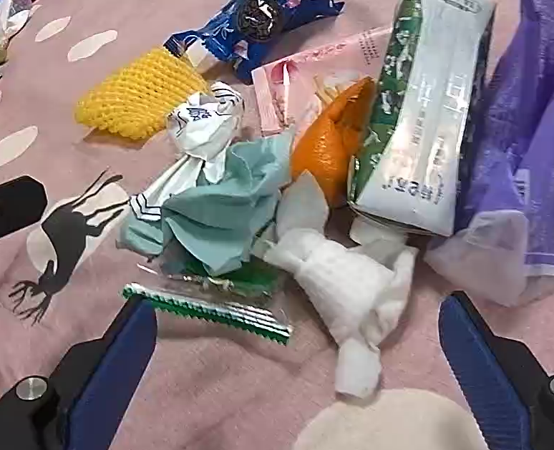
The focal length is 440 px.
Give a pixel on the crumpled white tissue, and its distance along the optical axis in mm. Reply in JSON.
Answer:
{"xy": [354, 290], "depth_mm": 167}

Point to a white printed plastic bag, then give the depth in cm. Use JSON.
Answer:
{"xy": [204, 132], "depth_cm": 21.8}

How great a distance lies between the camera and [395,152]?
0.175 metres

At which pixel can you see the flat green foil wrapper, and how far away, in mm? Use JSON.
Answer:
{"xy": [211, 307], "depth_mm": 170}

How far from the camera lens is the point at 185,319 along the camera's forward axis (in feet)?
0.596

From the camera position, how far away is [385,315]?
0.551 feet

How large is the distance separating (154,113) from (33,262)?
0.400 feet

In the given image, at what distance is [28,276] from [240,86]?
0.183 meters

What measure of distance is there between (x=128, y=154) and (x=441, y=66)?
7.67 inches

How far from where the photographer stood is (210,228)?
18.7cm

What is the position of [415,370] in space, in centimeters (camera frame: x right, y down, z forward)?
(5.4, 5.8, 16.1)

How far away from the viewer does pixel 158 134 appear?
27.2 centimetres

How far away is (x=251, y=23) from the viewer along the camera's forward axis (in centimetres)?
27.5

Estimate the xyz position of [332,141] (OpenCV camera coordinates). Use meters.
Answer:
(0.027, -0.041, 0.212)

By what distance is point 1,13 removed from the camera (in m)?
0.636

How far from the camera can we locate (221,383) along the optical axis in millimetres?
166

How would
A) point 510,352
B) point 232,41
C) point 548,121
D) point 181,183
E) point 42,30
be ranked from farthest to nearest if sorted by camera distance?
1. point 42,30
2. point 232,41
3. point 181,183
4. point 548,121
5. point 510,352

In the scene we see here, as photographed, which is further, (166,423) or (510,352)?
(166,423)

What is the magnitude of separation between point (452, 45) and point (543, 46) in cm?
4.4

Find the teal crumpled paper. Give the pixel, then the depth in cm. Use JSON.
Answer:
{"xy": [232, 211], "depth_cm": 18.3}

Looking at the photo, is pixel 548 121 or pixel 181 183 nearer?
pixel 548 121

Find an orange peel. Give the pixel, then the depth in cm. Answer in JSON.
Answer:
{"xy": [333, 139], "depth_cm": 21.2}
